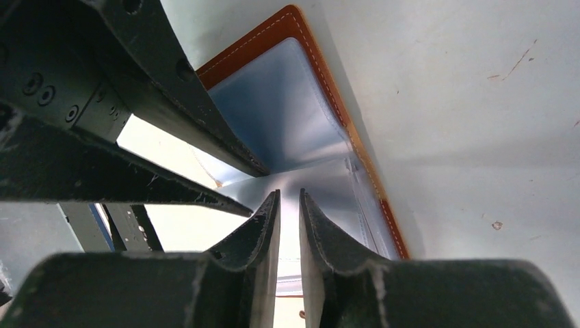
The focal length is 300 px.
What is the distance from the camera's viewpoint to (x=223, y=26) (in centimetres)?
15.3

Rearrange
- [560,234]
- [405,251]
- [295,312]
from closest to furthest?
[560,234], [405,251], [295,312]

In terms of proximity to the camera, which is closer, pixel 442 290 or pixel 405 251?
pixel 442 290

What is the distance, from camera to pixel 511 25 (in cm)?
10.4

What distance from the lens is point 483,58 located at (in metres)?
0.111

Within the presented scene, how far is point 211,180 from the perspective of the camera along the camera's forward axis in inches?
7.92

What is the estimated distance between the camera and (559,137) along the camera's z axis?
0.360ft

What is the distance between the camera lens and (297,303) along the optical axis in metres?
0.211

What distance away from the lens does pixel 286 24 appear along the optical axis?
13.5cm

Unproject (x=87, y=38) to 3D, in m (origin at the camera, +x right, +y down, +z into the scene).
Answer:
(-0.060, -0.037, 0.085)

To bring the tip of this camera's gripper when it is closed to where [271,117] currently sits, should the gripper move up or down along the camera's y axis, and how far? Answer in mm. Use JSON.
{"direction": "up", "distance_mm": 41}

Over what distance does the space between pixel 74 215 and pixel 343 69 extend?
315 millimetres

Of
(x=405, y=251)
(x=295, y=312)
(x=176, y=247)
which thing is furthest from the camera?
(x=176, y=247)

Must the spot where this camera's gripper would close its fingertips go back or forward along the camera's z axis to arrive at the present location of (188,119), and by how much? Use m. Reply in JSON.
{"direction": "back", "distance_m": 0.033}

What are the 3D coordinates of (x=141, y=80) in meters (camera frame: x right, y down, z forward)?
(-0.050, -0.028, 0.097)

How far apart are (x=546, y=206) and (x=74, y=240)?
415 millimetres

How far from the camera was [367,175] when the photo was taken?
0.146 metres

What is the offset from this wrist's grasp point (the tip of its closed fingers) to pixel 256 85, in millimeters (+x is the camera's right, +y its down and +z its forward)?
(-17, -57, 1)

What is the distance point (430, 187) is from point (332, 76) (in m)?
0.069

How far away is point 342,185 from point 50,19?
0.122 m

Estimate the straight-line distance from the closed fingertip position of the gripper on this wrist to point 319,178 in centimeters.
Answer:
1.8

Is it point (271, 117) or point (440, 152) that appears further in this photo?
point (271, 117)

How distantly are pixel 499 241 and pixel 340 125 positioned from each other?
90 mm

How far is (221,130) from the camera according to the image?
0.425 feet

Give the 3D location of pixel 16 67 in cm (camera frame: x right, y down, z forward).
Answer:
(-6.7, -2.3, 7.1)

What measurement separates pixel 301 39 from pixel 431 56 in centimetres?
5.6

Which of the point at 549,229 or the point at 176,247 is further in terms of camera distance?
the point at 176,247
